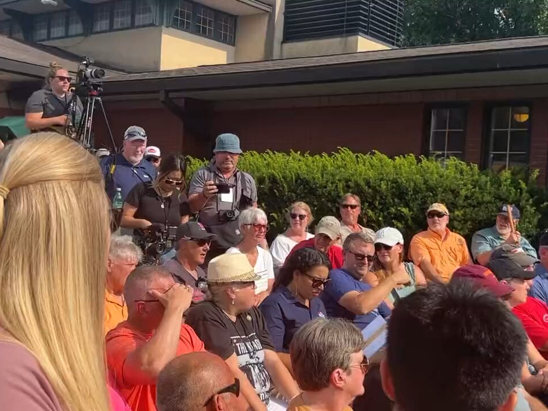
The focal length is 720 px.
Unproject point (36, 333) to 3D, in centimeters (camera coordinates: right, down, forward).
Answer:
(-44, 24, 133)

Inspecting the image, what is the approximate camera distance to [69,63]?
16.1m

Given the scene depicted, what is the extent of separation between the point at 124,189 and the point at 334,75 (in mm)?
4570

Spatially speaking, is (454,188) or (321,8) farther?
(321,8)

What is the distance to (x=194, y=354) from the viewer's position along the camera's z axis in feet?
10.4

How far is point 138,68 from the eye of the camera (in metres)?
17.6

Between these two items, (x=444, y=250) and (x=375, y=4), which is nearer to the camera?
(x=444, y=250)

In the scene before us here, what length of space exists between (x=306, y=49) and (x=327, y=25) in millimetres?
834

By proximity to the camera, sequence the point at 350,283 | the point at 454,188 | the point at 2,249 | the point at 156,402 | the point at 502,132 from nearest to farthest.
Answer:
the point at 2,249
the point at 156,402
the point at 350,283
the point at 454,188
the point at 502,132

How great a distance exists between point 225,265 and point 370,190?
5021 mm

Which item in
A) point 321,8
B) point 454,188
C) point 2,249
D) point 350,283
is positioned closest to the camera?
point 2,249

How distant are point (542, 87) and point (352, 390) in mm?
8347

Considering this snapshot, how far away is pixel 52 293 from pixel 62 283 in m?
0.03

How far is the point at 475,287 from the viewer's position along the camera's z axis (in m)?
1.94

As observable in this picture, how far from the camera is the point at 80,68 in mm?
8541

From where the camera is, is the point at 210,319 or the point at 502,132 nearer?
the point at 210,319

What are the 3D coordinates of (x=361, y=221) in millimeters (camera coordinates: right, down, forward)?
(1141, 212, 9439)

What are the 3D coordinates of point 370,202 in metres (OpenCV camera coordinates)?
(1.26, -0.03, 9.41)

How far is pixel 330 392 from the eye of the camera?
357cm

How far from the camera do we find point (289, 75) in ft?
37.1

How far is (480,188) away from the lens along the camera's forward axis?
924 cm

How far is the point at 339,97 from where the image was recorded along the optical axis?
1267 cm

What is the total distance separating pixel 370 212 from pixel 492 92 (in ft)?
11.1
